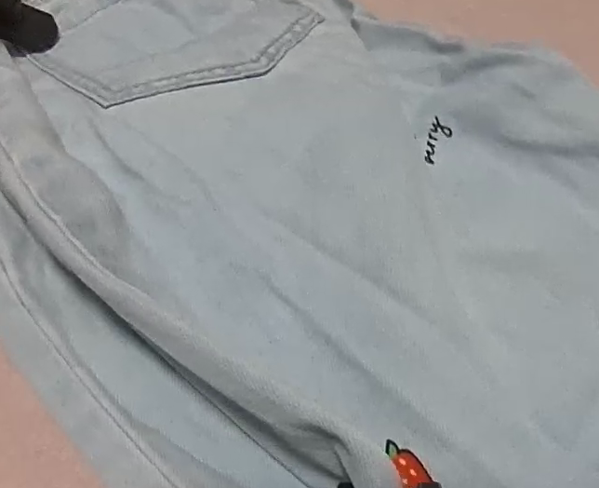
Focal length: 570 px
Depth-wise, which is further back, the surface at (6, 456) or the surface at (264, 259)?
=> the surface at (264, 259)
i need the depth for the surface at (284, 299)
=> 148 mm
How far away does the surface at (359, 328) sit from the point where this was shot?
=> 142 mm
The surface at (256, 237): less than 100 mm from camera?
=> no
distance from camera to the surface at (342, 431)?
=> 117 mm
